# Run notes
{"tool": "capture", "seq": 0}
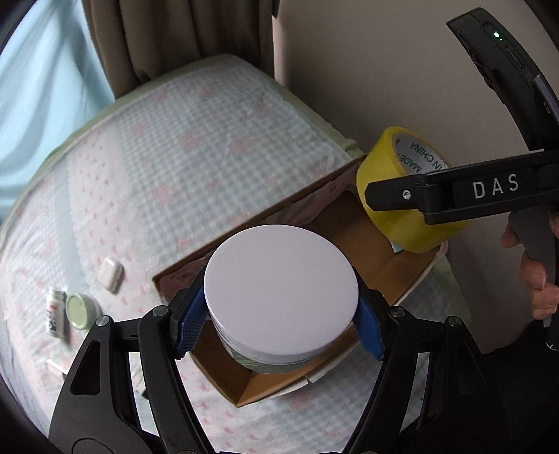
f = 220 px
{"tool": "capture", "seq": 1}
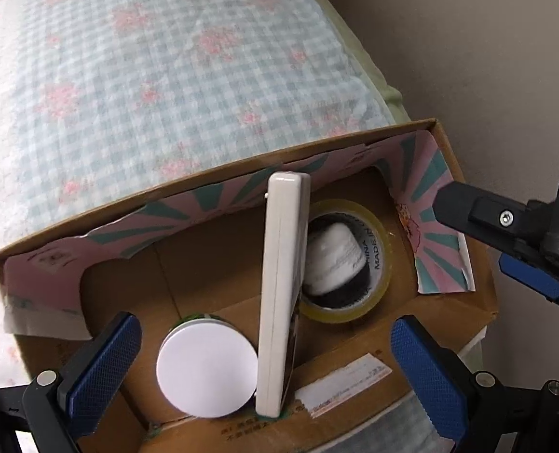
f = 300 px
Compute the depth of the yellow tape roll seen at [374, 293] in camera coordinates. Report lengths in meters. 0.223 meters.
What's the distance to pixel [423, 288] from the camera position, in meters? 0.255 meters.
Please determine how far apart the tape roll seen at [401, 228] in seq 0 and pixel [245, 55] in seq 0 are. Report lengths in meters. 0.761 meters.
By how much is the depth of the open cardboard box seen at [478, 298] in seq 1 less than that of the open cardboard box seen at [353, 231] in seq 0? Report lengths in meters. 0.130 meters.
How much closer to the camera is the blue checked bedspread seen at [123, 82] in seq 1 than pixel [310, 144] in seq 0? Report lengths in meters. 0.161 meters.
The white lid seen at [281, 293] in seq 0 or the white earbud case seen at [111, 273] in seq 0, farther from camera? The white earbud case.
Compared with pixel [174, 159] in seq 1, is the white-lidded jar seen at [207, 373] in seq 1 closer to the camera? Yes.
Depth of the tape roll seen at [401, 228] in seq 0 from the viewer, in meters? 0.125 meters.
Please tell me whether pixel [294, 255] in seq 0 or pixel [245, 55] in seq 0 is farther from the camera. Pixel [245, 55] in seq 0.
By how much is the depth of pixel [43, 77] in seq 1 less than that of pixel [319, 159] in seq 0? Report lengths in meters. 0.169 meters.
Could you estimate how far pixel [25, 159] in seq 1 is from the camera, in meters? 0.199 meters.
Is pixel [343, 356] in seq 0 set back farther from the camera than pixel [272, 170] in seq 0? No.
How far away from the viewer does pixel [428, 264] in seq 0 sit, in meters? 0.220 meters.
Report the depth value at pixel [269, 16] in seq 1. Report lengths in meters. 0.288 meters.
